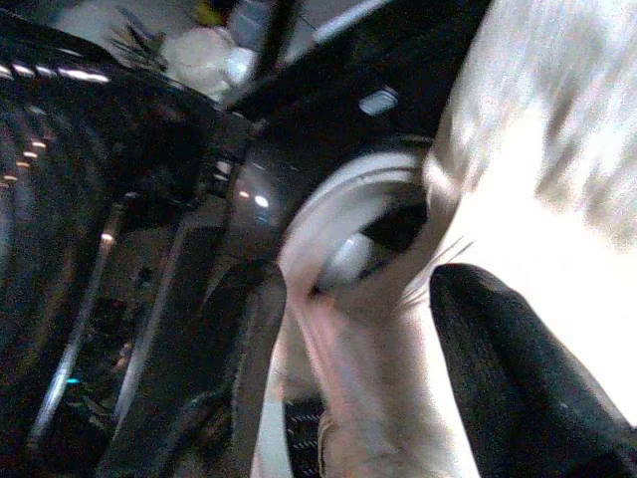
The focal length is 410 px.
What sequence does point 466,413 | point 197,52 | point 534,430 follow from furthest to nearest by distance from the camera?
point 197,52 > point 466,413 > point 534,430

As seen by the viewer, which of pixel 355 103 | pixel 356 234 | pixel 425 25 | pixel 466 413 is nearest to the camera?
pixel 466 413

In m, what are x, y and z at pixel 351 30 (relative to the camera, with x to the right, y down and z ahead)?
(0.026, -0.182, 0.349)

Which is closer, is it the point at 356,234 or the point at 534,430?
the point at 534,430

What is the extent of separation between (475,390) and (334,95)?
37.1 centimetres

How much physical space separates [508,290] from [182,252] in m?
0.371

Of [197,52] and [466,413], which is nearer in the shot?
[466,413]

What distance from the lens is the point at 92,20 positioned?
113.5 centimetres

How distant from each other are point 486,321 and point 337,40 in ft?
1.147

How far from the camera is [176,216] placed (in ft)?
1.325

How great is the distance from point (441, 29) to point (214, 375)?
0.979ft

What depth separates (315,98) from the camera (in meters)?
0.419

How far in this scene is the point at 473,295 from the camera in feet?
0.269

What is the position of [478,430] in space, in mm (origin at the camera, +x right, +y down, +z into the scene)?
(29, 35, 75)

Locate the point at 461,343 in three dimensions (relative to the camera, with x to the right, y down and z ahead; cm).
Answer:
(2.9, 2.1, 8.4)

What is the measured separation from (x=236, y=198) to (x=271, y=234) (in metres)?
0.064

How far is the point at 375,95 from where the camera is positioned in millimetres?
377

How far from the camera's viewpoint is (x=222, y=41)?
0.876m

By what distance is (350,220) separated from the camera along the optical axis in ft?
1.841

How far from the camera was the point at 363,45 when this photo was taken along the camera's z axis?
350mm

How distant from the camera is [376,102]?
1.258ft

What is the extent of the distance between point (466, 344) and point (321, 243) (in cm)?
49.4

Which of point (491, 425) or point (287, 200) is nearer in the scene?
point (491, 425)
